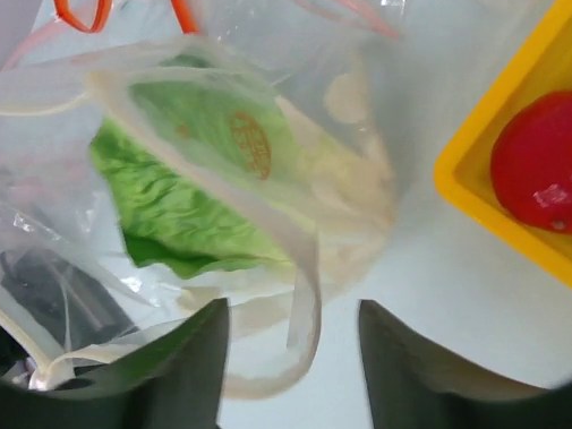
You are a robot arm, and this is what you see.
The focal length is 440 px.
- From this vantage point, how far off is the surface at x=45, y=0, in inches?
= 19.1
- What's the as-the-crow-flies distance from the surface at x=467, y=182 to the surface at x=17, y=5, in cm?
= 53.2
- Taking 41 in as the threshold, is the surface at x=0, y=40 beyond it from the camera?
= No.
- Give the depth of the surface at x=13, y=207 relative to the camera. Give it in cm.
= 52.2
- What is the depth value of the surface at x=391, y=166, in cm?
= 33.4
